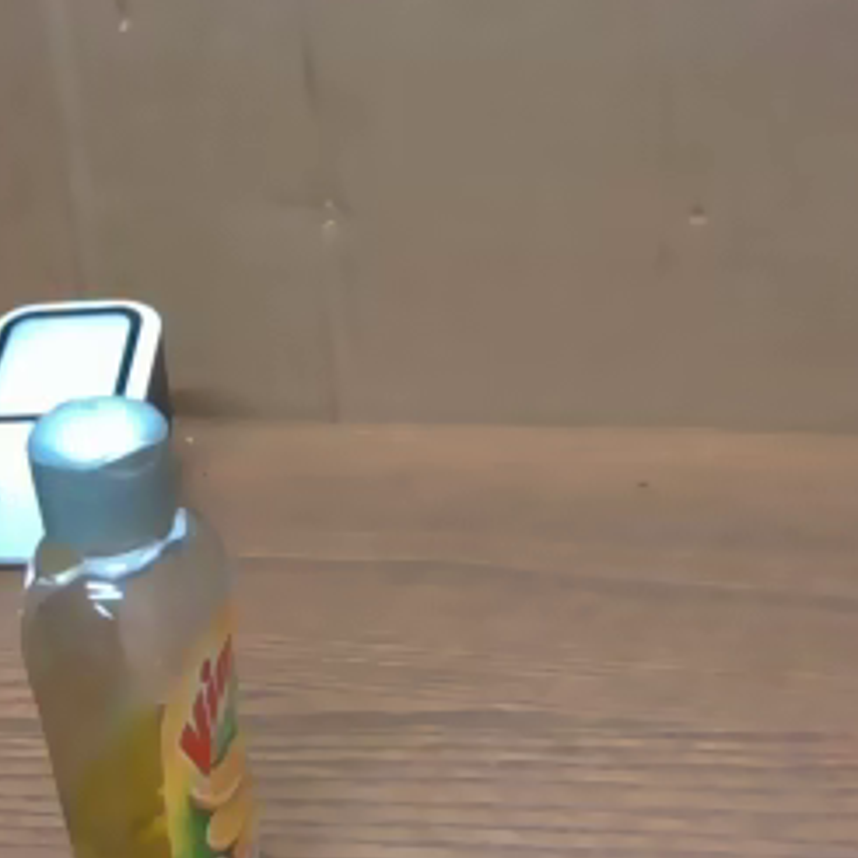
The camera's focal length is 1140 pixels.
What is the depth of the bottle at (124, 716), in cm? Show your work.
Physical size ≈ 4.5 cm
Opposite edges: (42, 729), (236, 700)
Size in pixels = √((236 - 42)² + (729 - 700)²) = 196 px
Depth = focal length × physical size / size in pixels = 1140 × 4.5 / 196 = 26.2 cm
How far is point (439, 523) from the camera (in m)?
0.53
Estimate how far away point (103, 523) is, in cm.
24.4
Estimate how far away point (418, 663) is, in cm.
43.6
